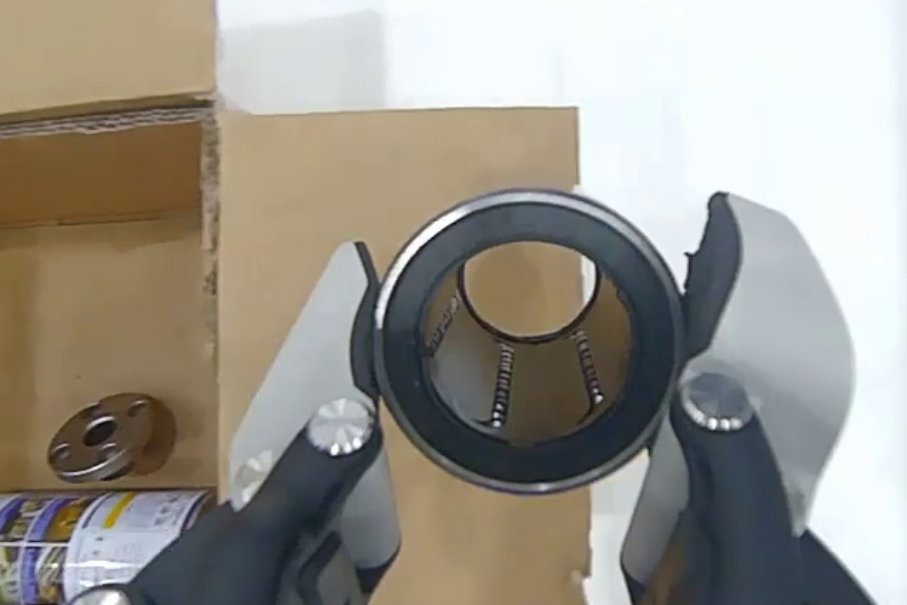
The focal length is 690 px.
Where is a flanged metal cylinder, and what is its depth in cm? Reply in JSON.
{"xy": [508, 401], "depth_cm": 12.2}
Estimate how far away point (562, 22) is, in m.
0.385
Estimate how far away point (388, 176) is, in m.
0.225
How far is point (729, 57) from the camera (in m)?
0.373
